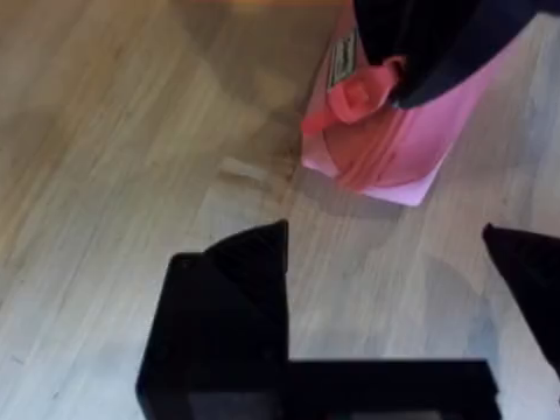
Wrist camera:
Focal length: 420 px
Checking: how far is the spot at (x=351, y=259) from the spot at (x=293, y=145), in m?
0.087 m
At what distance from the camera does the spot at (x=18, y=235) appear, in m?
0.261 m
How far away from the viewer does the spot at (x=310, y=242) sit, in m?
0.270 m
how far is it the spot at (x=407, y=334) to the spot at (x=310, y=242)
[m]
0.081 m
